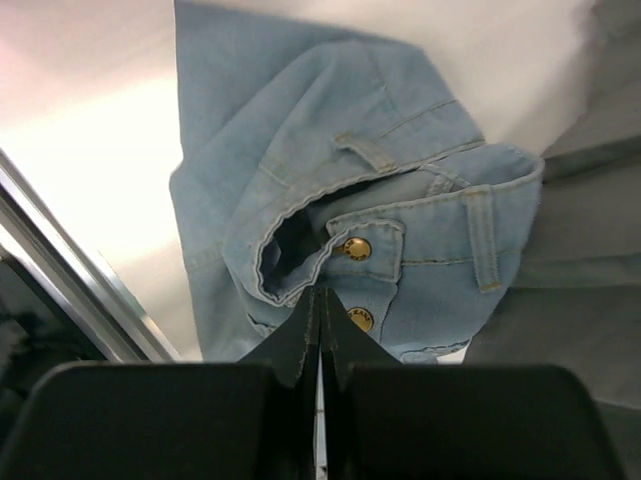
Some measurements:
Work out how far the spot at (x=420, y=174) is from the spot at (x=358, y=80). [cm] approximately 7.9 cm
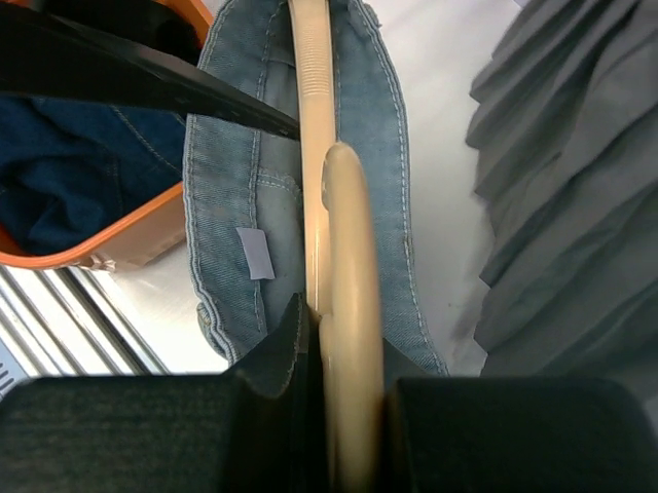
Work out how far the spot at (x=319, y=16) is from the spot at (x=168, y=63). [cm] approximately 6.9 cm
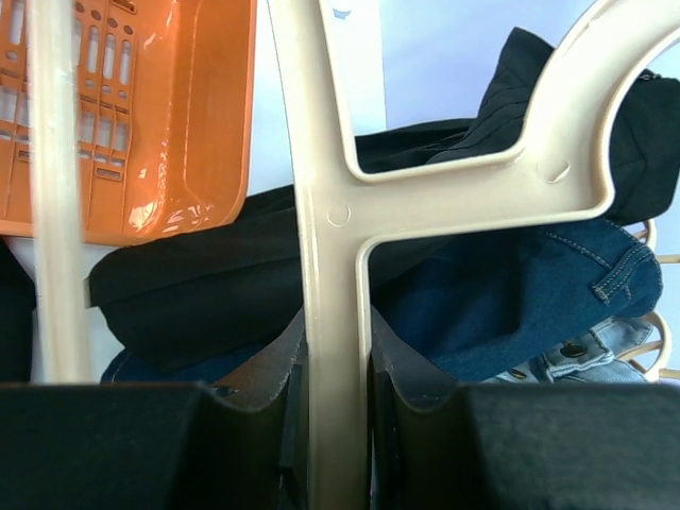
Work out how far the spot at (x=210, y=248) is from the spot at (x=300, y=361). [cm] approximately 17.6 cm
